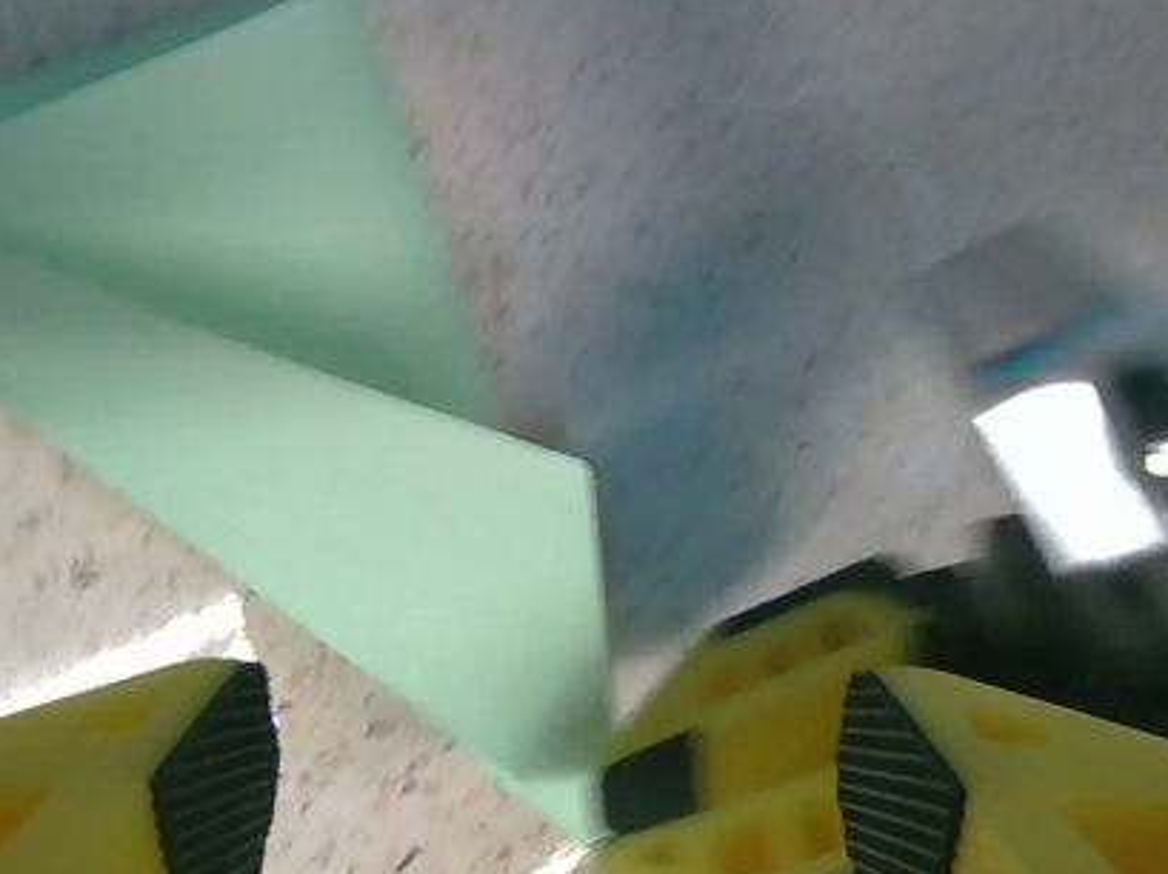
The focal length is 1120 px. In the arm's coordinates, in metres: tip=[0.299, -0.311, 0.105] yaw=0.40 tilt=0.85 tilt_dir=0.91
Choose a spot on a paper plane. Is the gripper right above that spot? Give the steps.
Paper plane: pixel (258, 395)
Where the gripper would land: (104, 499)
Gap right in the picture ≈ 0.025 m
Gap up in the picture ≈ 0.012 m
Picture right, in the arm's axes = (cos(yaw), sin(yaw)) = (cos(0.40), sin(0.40)) = (0.921, 0.389)
Picture up, in the arm's axes = (-sin(yaw), cos(yaw)) = (-0.389, 0.921)
Move = gap right * picture right + gap up * picture up = 0.025 * (0.921, 0.389) + 0.012 * (-0.389, 0.921) = (0.018, 0.021) m
Target = tip + move = (0.299, -0.311) + (0.018, 0.021) = (0.317, -0.290) m
Length of the move = sqrt(0.018^2 + 0.021^2) = 0.028 m
Lined up (within 0.02 m)? 0.028 >= 0.02, so no
